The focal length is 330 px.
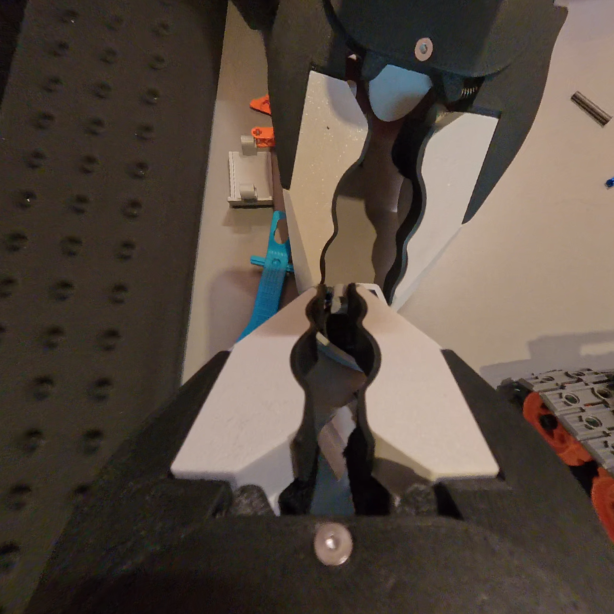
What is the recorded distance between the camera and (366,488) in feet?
0.516

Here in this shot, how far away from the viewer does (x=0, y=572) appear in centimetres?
13.3

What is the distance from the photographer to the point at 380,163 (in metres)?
0.205

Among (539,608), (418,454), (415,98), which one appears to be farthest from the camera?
(415,98)

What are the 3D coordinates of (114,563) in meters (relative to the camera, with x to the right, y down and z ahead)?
(-0.029, 0.040, 0.052)

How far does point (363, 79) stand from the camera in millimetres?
116

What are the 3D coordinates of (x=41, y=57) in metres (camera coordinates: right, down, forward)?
(-0.135, -0.128, 0.188)

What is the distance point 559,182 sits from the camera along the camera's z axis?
205 millimetres

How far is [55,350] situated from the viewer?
0.154 m

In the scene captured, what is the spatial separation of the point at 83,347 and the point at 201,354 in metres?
0.049

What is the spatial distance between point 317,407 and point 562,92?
0.277 metres

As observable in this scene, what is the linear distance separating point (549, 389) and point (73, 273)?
0.737ft

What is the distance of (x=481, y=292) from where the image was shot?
0.187 m

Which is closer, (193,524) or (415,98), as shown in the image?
(193,524)

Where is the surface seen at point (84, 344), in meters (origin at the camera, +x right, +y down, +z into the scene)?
(-0.098, 0.018, 0.155)

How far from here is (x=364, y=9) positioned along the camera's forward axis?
0.335 feet

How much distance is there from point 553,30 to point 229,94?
17.1cm

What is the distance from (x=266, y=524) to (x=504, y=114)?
148 mm

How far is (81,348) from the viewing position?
0.507 ft

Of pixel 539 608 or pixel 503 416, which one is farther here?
pixel 503 416

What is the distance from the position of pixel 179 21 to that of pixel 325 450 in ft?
0.822

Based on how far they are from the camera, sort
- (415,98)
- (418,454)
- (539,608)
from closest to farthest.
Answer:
(539,608)
(418,454)
(415,98)
